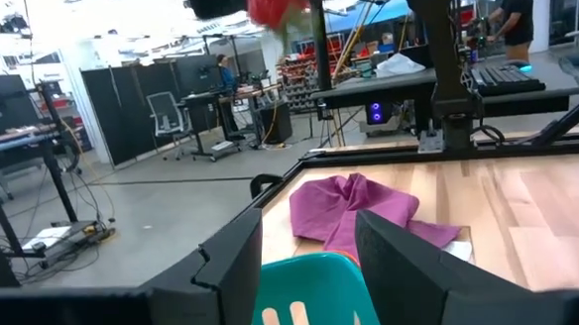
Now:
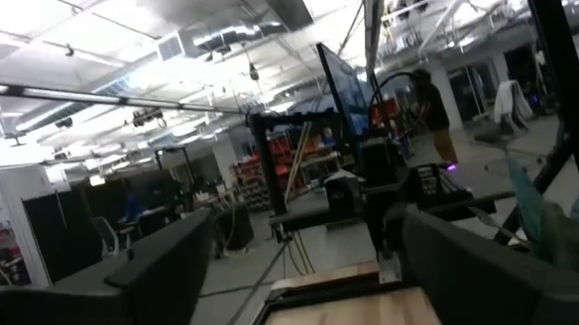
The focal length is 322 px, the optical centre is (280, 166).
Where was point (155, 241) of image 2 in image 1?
on the gripper
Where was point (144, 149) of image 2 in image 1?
[192, 36]
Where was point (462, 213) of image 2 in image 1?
[526, 105]
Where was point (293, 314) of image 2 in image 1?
[325, 171]
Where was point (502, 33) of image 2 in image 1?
out of view
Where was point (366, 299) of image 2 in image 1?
[400, 165]
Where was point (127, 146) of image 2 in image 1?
[176, 30]
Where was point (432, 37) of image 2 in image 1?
out of view
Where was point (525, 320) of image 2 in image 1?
on the gripper
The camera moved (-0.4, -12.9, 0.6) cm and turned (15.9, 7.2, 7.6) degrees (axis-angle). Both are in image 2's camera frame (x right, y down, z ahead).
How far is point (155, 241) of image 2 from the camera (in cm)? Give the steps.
Match in image 1: it moves with the camera, so can't triangulate
Estimated depth ≈ 7.9 cm
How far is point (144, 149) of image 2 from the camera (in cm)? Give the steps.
Match in image 1: (192, 36)
Lens distortion: small
With the camera's turn undone = (192, 36) rotated by (-15.9, -7.2, -7.6) degrees = (143, 143)
Shift in y = 143 − 149 = -6 px, too small to triangulate
Estimated depth ≈ 492.7 cm
